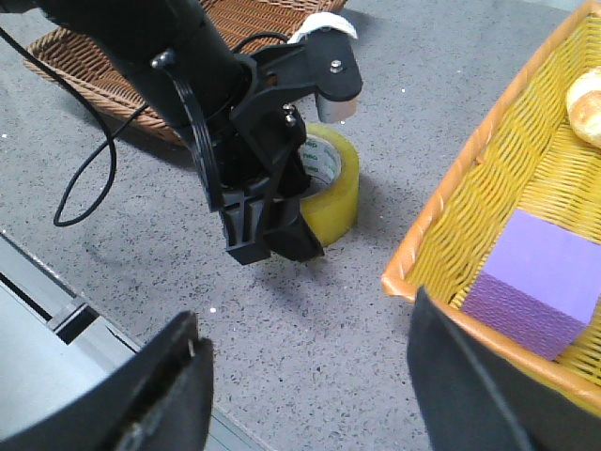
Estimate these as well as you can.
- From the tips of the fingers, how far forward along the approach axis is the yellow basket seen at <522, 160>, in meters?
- Approximately 0.292 meters.
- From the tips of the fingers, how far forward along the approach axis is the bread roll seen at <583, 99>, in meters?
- Approximately 0.317 meters.
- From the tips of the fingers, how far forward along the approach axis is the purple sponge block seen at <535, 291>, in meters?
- Approximately 0.131 meters.
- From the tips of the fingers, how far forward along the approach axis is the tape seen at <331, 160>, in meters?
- Approximately 0.291 meters.
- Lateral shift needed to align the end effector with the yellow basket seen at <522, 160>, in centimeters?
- It comes to 18.7 centimeters to the right.
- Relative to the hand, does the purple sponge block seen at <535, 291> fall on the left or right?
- For the purple sponge block seen at <535, 291>, it's right.
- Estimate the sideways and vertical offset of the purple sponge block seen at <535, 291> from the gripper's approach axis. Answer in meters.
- The alignment correction needed for the purple sponge block seen at <535, 291> in the gripper's own frame is 0.129 meters to the right and 0.061 meters down.
